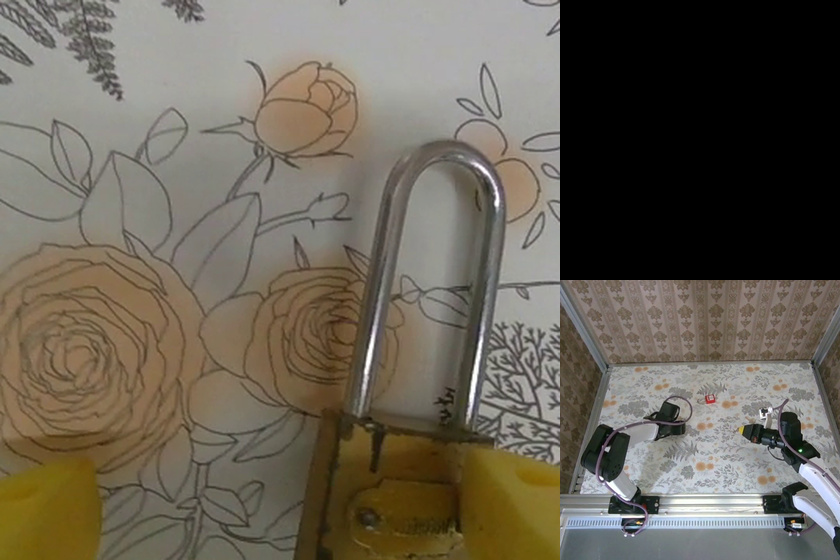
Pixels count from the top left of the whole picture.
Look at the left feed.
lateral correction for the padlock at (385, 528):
Right.
